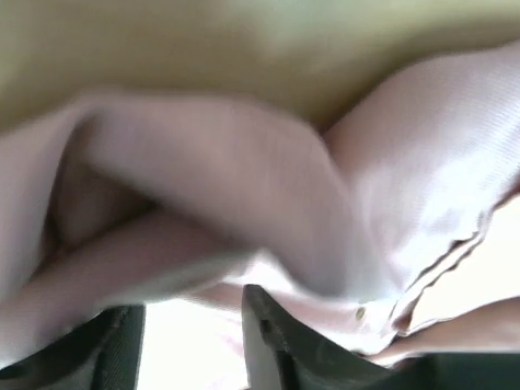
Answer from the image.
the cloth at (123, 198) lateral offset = 1.9 cm to the left
